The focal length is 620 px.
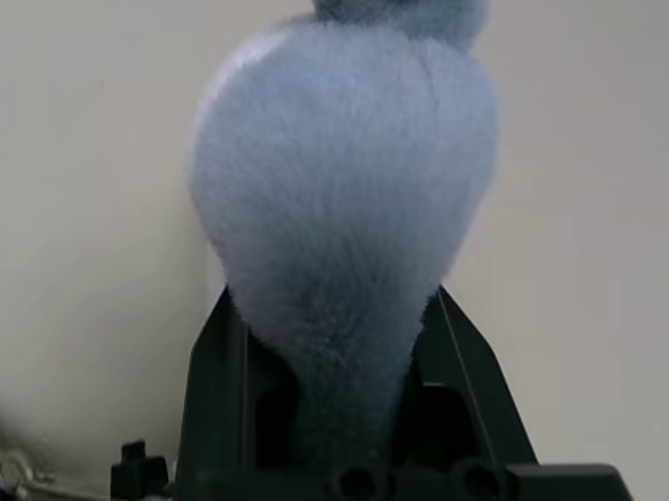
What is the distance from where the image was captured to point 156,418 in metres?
0.17

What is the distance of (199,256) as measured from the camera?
0.599ft

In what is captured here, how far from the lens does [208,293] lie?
0.593 feet

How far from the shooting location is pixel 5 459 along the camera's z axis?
15.7cm

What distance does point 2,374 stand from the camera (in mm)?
165

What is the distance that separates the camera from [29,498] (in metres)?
0.16
